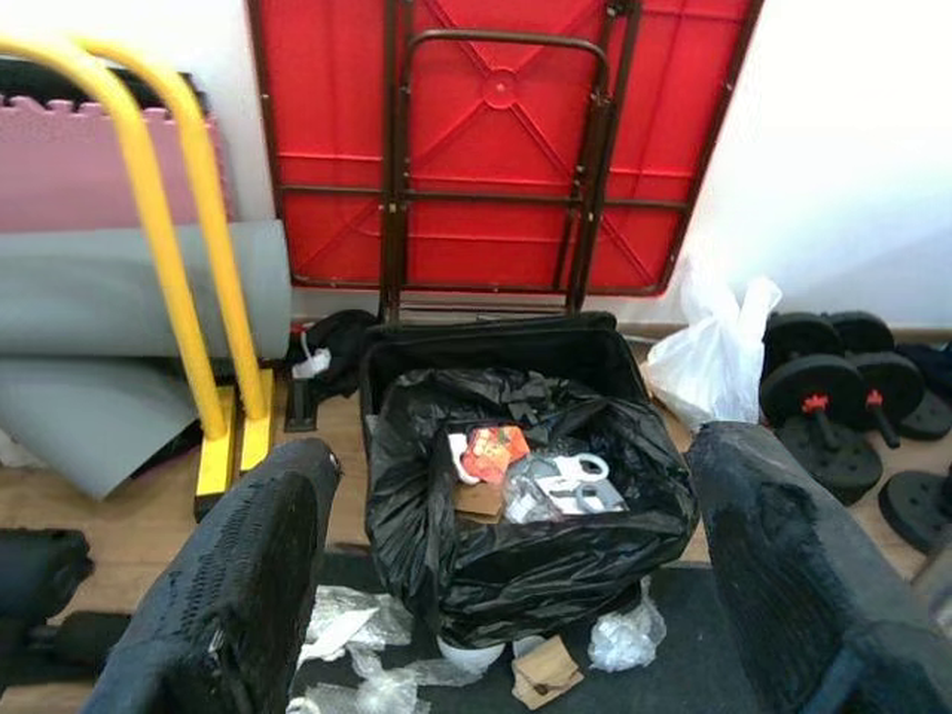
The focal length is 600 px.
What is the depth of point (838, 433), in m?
1.228
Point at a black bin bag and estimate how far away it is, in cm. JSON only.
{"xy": [519, 493], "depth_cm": 94.3}
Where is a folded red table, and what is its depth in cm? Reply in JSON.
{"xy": [497, 142], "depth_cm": 109.6}
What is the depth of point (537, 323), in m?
1.034
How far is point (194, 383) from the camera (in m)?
1.000
